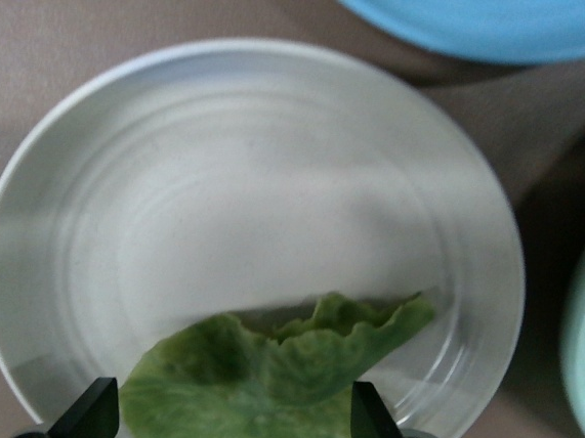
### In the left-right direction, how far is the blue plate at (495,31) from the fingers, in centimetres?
right by 8.0

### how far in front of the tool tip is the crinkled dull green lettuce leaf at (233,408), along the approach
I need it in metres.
0.012

